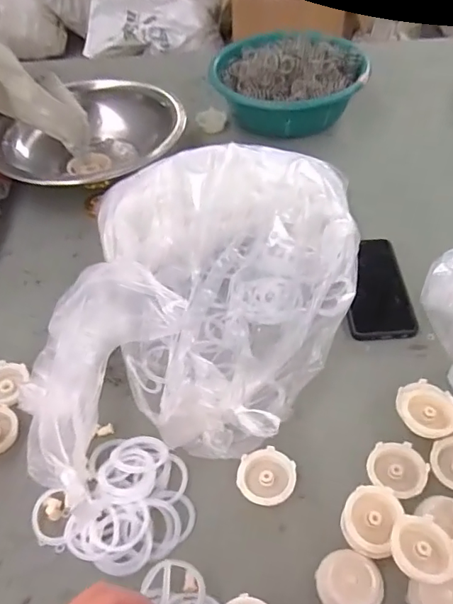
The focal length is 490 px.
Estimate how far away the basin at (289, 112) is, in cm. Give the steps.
Opposite edges: (208, 79), (368, 79)
Physical size parallel to the image plane ≈ 27.2 cm
Apparent size = 368 − 208 = 160 px
Distance = focal length × physical size / apparent size = 490 × 27.2 / 160 = 83.3 cm
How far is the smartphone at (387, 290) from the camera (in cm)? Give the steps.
Opposite edges: (382, 239), (382, 340)
Physical size parallel to the image plane ≈ 12.5 cm
Apparent size = 340 − 239 = 101 px
Distance = focal length × physical size / apparent size = 490 × 12.5 / 101 = 60.6 cm
